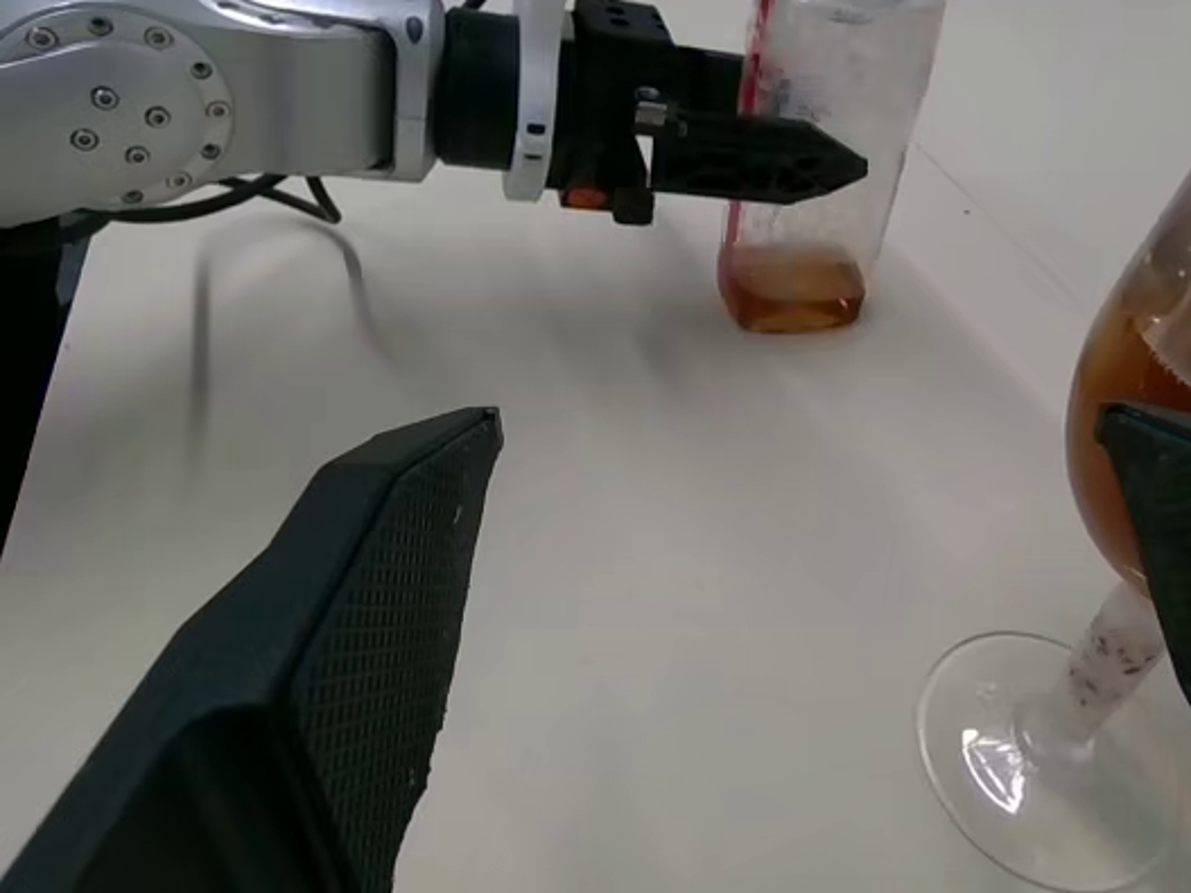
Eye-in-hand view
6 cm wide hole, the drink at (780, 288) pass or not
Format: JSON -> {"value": true}
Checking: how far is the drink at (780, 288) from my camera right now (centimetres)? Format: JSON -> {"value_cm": 35.7}
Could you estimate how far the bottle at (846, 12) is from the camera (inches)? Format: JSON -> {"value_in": 11.5}
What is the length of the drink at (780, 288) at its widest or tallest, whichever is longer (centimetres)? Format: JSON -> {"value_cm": 6.0}
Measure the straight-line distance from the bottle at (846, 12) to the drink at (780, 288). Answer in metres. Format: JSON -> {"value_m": 0.110}
